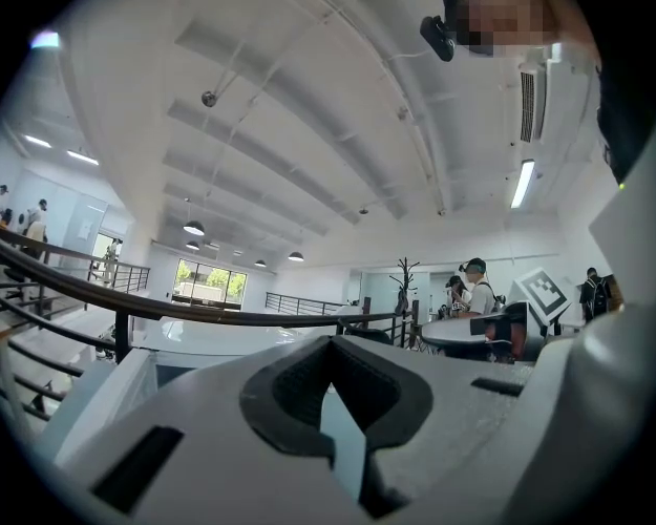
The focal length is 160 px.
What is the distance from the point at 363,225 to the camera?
17.121 ft

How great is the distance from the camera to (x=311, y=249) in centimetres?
641.9

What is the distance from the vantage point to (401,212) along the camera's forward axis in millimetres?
4330

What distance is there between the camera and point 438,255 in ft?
11.781

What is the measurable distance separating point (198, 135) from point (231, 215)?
9.118 ft

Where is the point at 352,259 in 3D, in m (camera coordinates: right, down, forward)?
(0.804, -0.086, 5.244)

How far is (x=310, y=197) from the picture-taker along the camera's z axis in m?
4.208

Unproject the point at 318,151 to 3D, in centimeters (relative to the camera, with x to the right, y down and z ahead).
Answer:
(-18.2, -216.2, 271.3)

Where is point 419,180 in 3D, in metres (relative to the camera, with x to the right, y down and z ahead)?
(1.973, -1.771, 2.918)

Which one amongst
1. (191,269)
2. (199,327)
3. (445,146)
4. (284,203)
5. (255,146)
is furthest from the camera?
(191,269)

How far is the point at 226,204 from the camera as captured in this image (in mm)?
4312

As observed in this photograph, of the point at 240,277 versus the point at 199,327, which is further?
the point at 240,277

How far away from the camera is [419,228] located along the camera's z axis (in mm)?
4032

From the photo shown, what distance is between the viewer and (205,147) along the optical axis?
2416mm

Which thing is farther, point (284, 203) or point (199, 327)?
point (284, 203)

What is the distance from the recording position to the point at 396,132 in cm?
201.0

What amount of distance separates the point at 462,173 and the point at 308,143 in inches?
120.02

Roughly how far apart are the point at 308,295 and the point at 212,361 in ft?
19.506

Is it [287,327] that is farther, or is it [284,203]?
[284,203]

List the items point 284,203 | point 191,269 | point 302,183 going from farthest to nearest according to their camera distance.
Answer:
point 191,269 → point 284,203 → point 302,183

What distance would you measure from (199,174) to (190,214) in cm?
212.2

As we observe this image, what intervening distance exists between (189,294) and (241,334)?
288.18 inches

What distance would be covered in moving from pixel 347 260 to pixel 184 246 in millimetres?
6312
